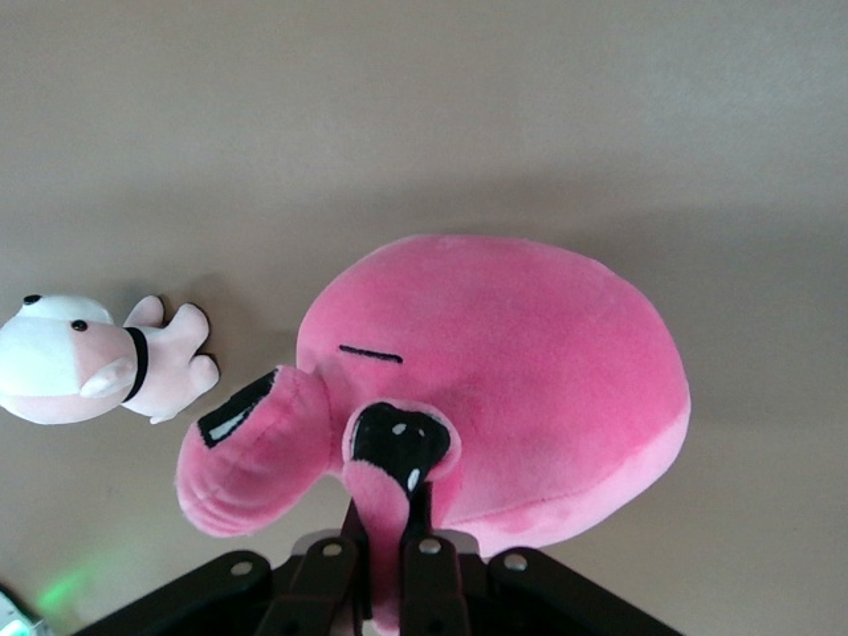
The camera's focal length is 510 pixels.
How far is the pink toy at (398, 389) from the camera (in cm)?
19.1
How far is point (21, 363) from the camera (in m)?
0.402
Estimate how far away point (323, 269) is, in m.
0.465
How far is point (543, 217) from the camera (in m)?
0.381
